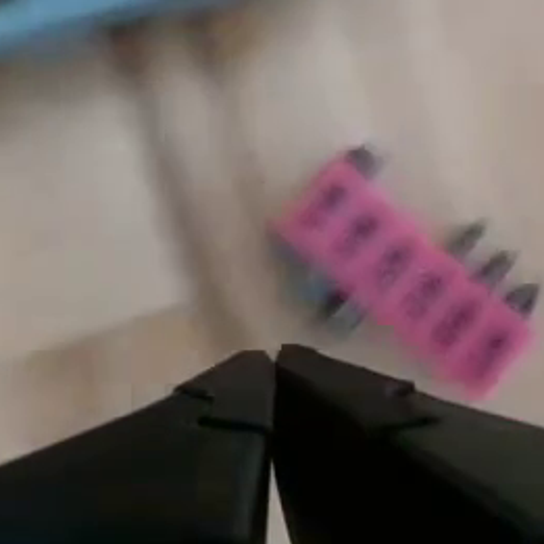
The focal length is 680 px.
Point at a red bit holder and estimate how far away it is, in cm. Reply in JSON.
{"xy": [349, 234], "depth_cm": 12.4}
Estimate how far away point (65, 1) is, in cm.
10.6
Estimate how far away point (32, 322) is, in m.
0.132
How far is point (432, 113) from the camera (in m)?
0.127
